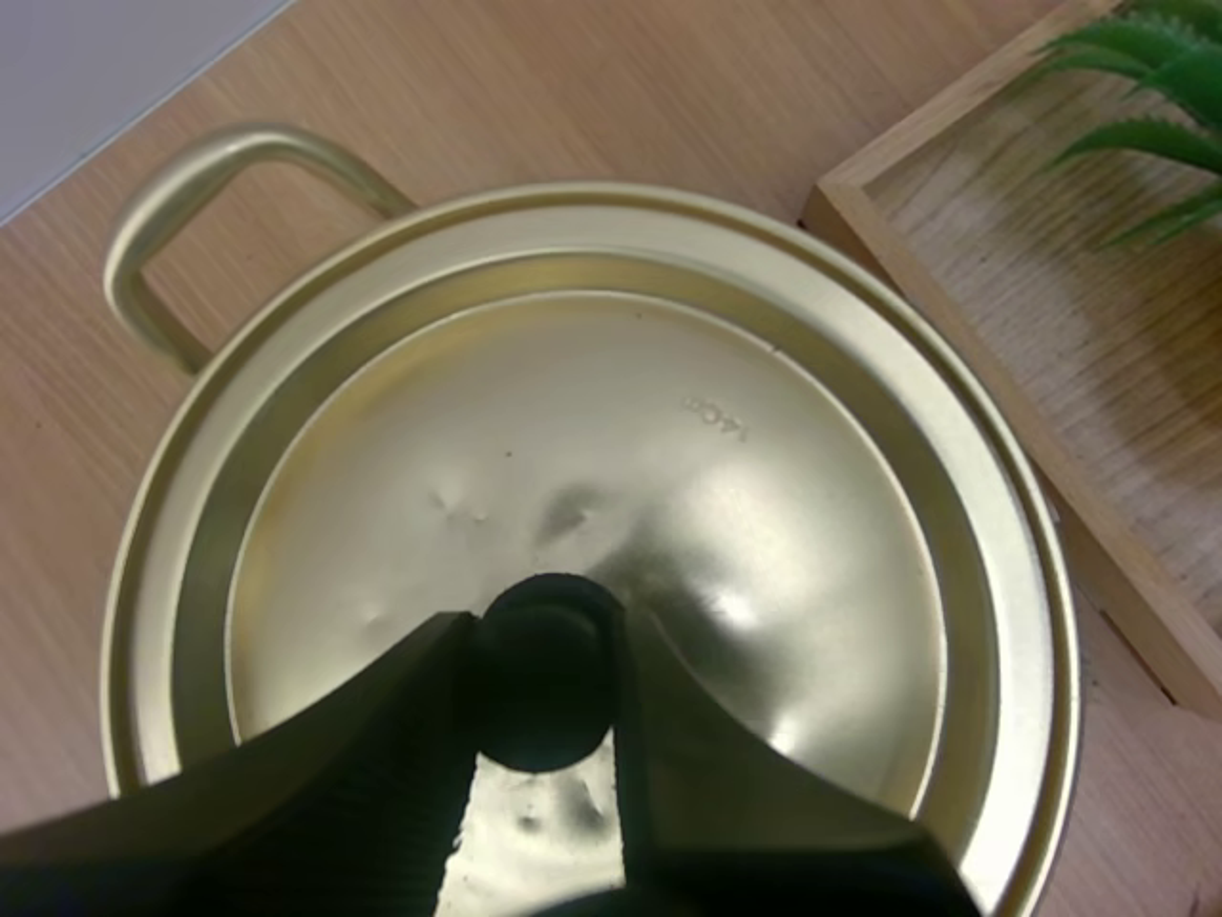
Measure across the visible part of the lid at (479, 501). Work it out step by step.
True size ≈ 16.2 cm
Edges: (156, 457), (1064, 583)
Size in the image = √((1064 − 156)² + (583 − 457)²) = 917 px
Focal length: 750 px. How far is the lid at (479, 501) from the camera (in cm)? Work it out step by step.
Distance from the camera = focal length × true size ÷ size in the image = 750 × 16.2 ÷ 917 = 13.2 cm
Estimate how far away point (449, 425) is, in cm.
13.8
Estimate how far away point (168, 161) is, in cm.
12.4
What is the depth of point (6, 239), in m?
0.227
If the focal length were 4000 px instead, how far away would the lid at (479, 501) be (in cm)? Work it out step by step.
Distance from the camera = focal length × true size ÷ size in the image = 4000 × 16.2 ÷ 917 = 70.7 cm
